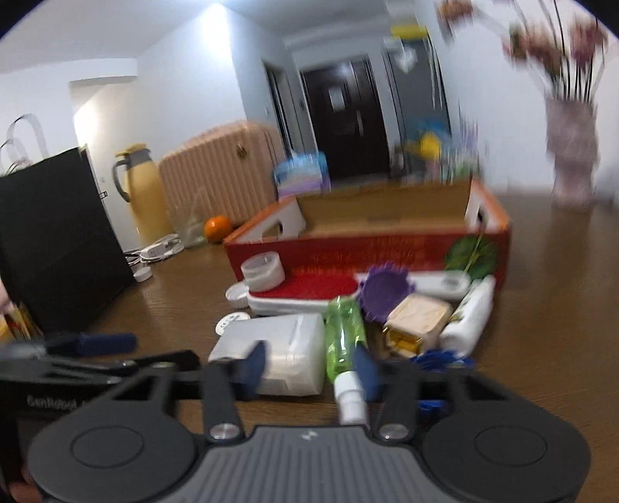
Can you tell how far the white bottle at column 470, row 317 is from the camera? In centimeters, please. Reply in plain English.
19.8 cm, roughly.
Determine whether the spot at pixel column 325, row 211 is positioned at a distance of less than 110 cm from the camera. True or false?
True.
